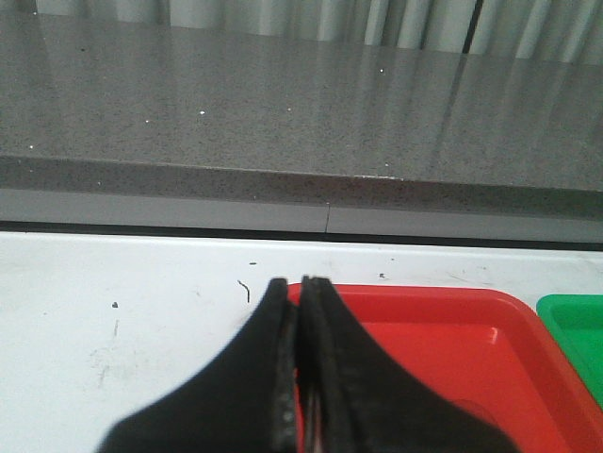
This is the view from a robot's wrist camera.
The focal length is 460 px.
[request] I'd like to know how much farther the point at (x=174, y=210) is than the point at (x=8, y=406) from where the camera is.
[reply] 18.4 cm
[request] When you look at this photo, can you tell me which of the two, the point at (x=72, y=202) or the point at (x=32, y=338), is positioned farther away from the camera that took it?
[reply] The point at (x=72, y=202)
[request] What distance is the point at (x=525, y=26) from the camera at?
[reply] 108.9 cm
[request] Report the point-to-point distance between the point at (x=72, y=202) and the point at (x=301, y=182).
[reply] 25.9 cm
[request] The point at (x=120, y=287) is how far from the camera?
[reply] 47.1 cm
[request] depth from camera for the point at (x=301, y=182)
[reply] 51.9 cm
